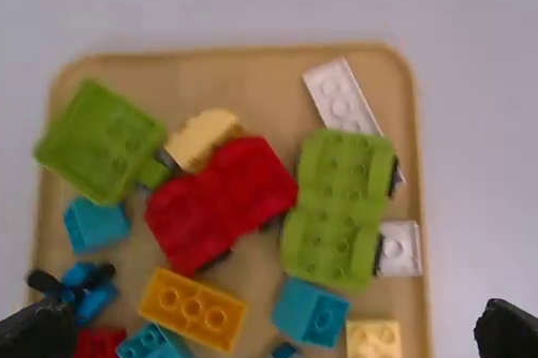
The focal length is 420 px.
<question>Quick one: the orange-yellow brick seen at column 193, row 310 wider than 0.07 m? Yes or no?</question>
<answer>no</answer>
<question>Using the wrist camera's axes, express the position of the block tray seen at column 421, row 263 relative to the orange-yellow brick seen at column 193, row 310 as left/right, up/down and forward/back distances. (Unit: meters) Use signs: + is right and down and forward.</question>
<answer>(+0.144, -0.029, +0.002)</answer>
